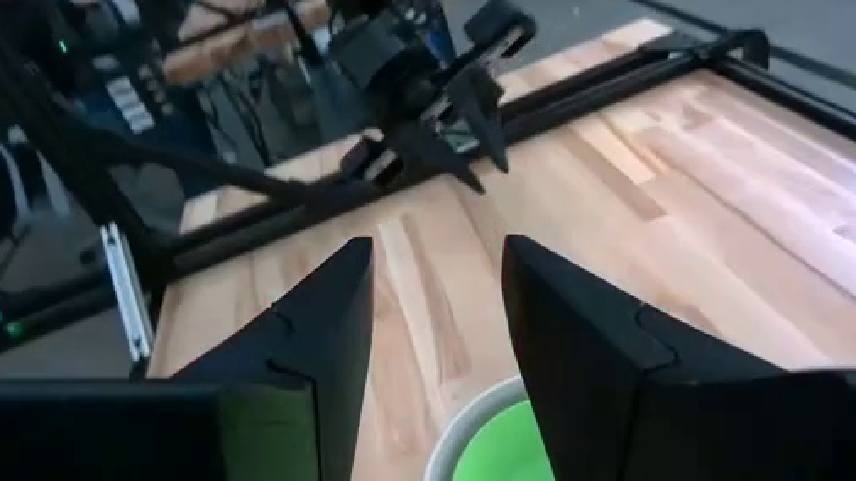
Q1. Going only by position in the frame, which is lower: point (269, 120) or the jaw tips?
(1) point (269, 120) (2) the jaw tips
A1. 2

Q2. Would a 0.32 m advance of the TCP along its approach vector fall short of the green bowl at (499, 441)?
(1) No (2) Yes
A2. 1

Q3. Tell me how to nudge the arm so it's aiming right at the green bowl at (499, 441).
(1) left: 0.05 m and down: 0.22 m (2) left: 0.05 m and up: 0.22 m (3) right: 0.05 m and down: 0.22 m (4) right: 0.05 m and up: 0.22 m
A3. 3

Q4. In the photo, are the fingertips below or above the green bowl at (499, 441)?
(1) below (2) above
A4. 2

